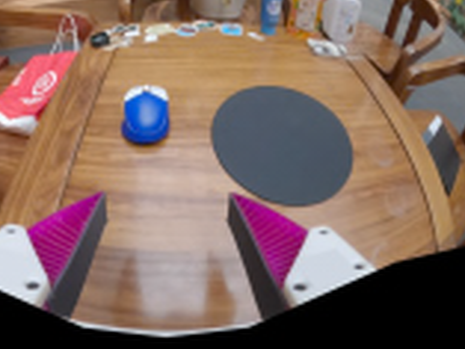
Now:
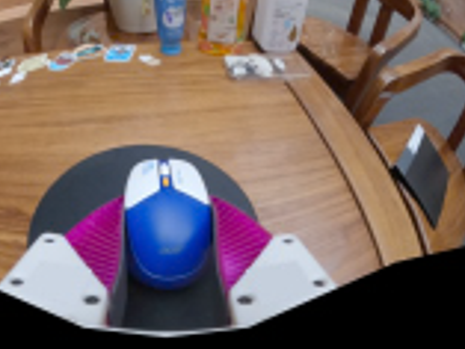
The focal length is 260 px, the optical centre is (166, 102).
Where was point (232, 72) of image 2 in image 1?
[314, 50]
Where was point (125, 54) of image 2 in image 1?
[236, 30]
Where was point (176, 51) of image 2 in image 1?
[272, 32]
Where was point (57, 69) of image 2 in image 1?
[185, 35]
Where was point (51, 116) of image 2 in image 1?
[197, 66]
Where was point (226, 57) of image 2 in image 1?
[308, 40]
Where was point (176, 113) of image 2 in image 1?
[286, 71]
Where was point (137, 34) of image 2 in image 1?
[215, 20]
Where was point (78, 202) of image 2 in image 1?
[241, 116]
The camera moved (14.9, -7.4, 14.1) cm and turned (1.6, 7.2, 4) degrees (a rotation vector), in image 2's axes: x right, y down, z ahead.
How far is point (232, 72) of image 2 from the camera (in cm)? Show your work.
Match in image 1: (314, 50)
Lens distortion: too large to triangulate
Depth by eye ≈ 39.4 cm
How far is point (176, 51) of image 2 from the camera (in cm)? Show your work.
Match in image 1: (272, 32)
Lens distortion: too large to triangulate
Depth by eye ≈ 45.4 cm
